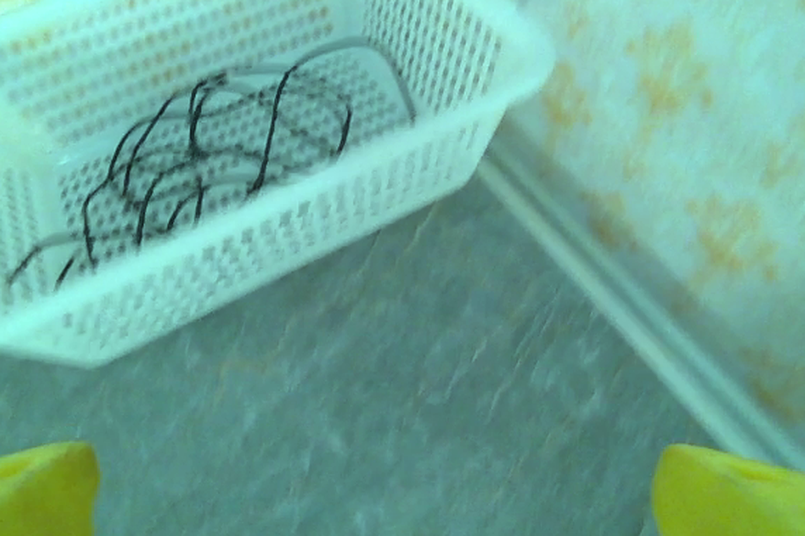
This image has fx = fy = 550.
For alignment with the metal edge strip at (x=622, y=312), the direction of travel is right.
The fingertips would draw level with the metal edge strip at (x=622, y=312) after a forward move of 20 cm.
